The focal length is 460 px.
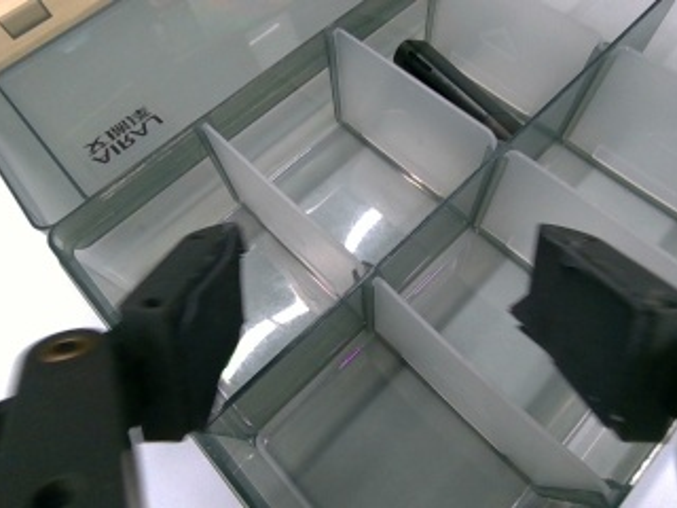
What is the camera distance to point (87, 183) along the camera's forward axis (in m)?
0.15

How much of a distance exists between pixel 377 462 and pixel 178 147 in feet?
0.34

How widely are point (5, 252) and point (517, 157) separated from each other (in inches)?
6.73

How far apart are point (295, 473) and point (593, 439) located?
82 mm

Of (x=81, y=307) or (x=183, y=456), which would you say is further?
(x=81, y=307)

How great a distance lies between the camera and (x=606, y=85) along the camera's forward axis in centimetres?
13.4

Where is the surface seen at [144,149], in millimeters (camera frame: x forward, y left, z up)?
(152, 63, 34)

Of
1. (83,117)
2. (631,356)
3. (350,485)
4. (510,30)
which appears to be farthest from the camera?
(83,117)

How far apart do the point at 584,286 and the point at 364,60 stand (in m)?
0.09

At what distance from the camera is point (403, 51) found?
0.546 ft

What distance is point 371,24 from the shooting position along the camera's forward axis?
150mm

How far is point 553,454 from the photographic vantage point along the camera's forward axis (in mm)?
87

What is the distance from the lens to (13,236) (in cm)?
16.7

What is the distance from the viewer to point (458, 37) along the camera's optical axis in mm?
165

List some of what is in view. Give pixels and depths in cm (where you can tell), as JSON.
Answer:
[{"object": "white divider", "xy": [278, 216]}, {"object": "open lid", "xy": [119, 96], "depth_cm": 19.1}, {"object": "organiser box", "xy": [373, 286], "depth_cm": 10.4}]

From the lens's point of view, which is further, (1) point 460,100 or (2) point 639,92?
(1) point 460,100

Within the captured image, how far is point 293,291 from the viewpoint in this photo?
0.15 meters

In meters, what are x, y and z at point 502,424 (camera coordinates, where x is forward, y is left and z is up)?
(0.101, -0.037, -0.038)
